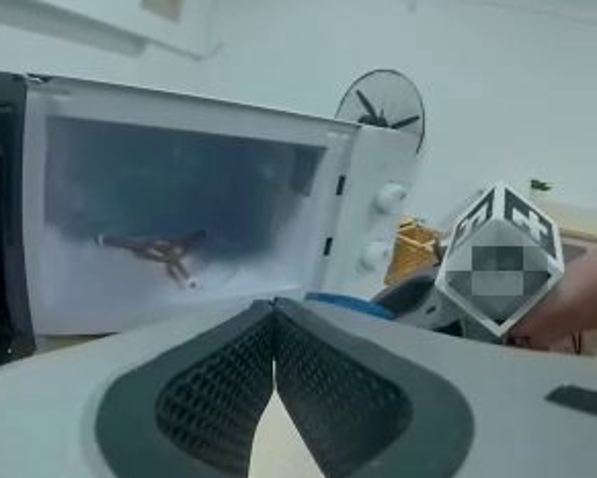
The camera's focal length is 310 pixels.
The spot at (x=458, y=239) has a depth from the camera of 23.6 cm.
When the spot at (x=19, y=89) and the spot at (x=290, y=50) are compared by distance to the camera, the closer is the spot at (x=19, y=89).
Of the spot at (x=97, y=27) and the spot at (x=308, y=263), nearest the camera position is the spot at (x=308, y=263).
